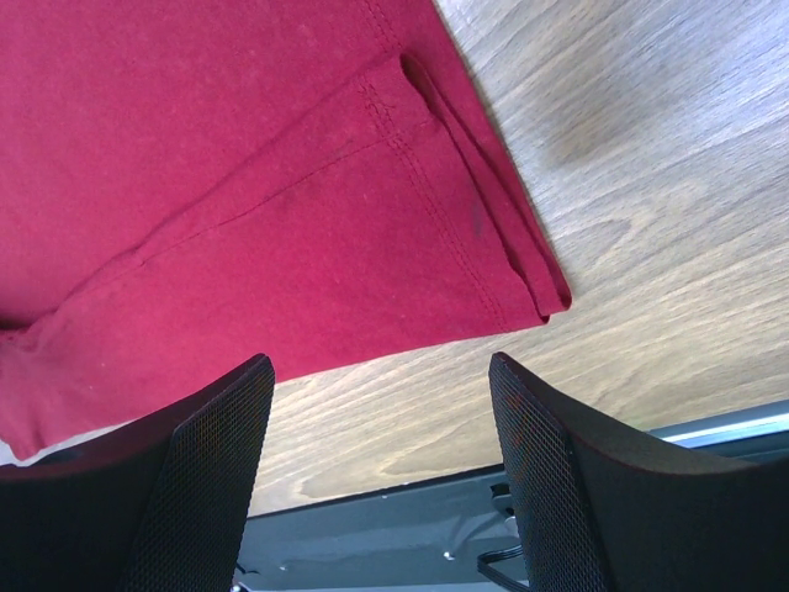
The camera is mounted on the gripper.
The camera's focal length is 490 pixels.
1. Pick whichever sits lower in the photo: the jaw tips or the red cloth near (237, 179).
The jaw tips
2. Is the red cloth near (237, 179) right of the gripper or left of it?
Left
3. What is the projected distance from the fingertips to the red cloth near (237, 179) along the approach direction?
4.6 inches
